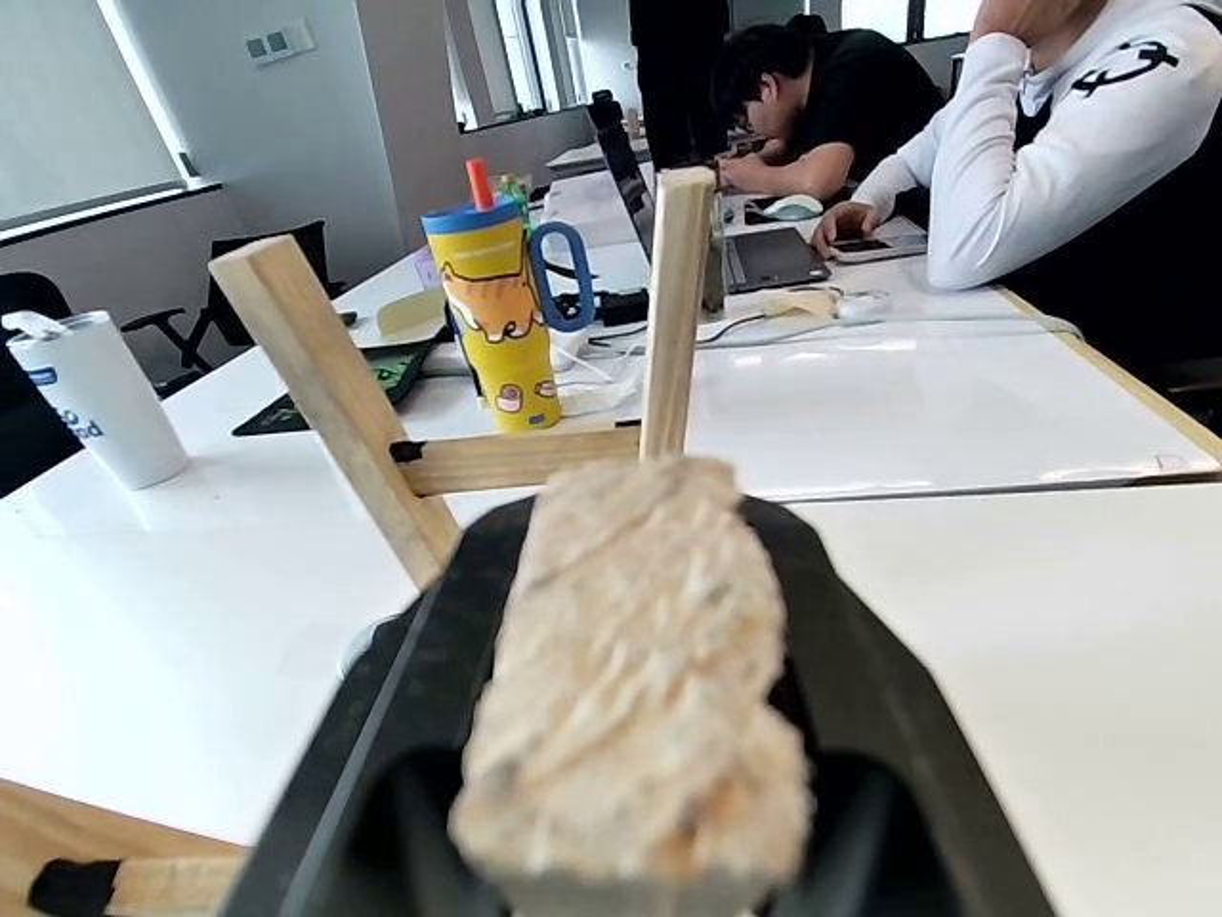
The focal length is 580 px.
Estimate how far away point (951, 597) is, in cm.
32.4
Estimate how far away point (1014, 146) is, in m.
0.680
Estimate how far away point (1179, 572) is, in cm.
31.0
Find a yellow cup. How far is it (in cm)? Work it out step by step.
Position in the image: (493, 276)
Endpoints: (494, 207), (560, 415)
Span in the image = sqrt((560 - 494)^2 + (415 - 207)^2) = 218 px
Real span ≈ 19.8 cm
Distance from the camera = focal length * real span / span in the image = 580 * 19.8 / 218 = 52.7 cm
